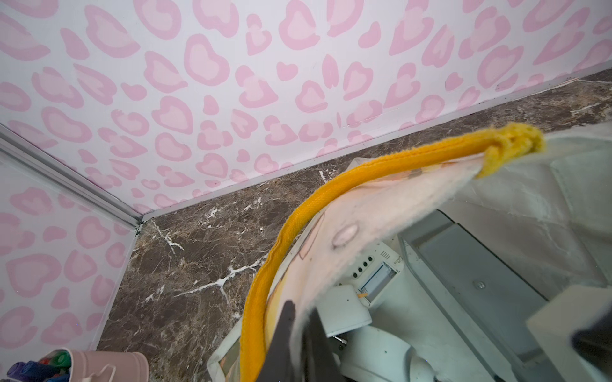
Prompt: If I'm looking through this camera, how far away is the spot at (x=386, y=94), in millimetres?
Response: 424

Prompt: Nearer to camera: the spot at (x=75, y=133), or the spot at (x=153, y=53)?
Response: spot at (x=153, y=53)

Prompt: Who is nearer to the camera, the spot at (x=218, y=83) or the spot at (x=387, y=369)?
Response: spot at (x=387, y=369)

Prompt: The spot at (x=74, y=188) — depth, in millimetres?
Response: 474

